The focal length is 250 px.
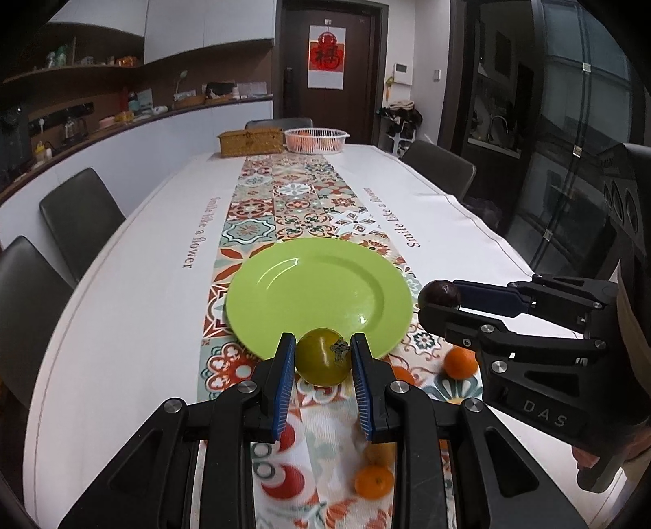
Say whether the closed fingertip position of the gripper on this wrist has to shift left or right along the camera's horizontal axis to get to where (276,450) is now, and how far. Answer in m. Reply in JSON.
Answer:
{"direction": "left", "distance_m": 0.039}

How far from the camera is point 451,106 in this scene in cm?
137.8

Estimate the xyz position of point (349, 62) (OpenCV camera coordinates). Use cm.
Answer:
(25.1, -199.5, 169.4)

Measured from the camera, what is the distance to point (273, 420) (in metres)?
0.068

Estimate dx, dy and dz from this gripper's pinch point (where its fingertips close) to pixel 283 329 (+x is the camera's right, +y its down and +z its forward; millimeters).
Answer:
(-42, 23, 137)

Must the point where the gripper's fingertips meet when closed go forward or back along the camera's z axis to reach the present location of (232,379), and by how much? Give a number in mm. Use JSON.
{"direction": "forward", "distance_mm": 91}

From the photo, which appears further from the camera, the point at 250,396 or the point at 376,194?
the point at 376,194

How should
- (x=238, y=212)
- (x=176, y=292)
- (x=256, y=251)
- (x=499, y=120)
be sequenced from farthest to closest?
(x=499, y=120) → (x=238, y=212) → (x=256, y=251) → (x=176, y=292)

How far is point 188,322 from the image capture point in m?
0.272

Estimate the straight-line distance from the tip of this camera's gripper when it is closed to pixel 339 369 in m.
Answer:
0.023

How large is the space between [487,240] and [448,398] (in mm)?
396

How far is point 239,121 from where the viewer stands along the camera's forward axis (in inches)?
60.63

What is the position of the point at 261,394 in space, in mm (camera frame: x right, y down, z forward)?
(-21, 41, 78)

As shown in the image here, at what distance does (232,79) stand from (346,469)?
233.5 centimetres

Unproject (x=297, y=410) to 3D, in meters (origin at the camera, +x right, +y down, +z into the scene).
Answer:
(-0.023, 0.122, 0.204)

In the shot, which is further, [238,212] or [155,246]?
[238,212]

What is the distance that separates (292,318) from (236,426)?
0.222 meters

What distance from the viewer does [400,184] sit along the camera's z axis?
2.178 feet

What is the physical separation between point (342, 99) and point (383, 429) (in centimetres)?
255.4

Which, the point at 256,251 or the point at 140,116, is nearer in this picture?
the point at 256,251

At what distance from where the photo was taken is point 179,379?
21.4 centimetres

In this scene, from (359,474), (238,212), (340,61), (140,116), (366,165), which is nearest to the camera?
(359,474)

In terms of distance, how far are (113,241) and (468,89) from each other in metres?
2.231

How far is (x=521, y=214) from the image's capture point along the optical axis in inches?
43.42

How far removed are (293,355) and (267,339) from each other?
0.461 ft

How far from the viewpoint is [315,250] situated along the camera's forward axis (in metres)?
0.364

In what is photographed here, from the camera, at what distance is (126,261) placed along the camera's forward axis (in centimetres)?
35.8
